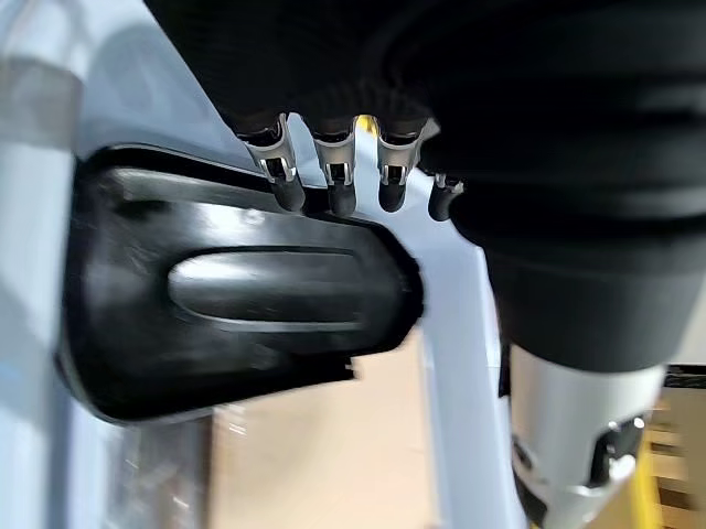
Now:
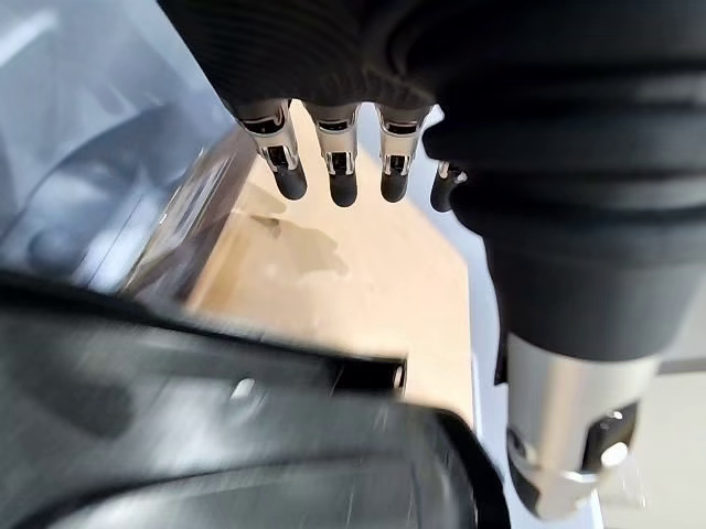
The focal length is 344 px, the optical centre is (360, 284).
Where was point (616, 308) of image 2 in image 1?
on the gripper
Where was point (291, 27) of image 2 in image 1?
on the gripper
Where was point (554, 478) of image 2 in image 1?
on the gripper
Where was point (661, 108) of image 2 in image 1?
on the gripper
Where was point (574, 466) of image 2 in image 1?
on the gripper
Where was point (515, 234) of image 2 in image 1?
on the gripper
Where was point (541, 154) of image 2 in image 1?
on the gripper
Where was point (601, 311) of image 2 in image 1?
on the gripper
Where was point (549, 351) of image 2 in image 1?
on the gripper
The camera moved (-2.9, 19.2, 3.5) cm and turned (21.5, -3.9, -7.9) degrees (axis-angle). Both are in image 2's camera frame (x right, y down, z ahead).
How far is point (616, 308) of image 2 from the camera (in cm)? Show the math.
Match in image 1: it moves with the camera, so can't triangulate
Depth by eye ≈ 5.4 cm
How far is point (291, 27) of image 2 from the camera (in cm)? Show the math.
Match in image 1: it moves with the camera, so can't triangulate
Depth by eye ≈ 6.3 cm
